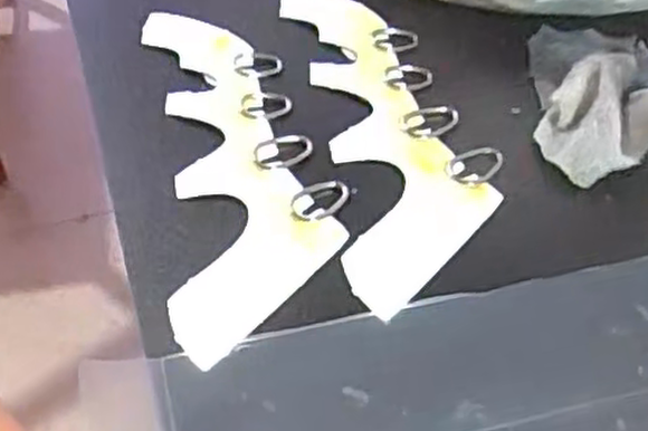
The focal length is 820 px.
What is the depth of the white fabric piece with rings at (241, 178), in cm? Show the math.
Opposite edges: (169, 13), (204, 372)
Real size ≈ 18.3 cm
Size in the image = √((204 − 169)² + (372 − 13)²) = 361 px
Depth = focal length × real size / size in the image = 820 × 18.3 / 361 = 41.6 cm
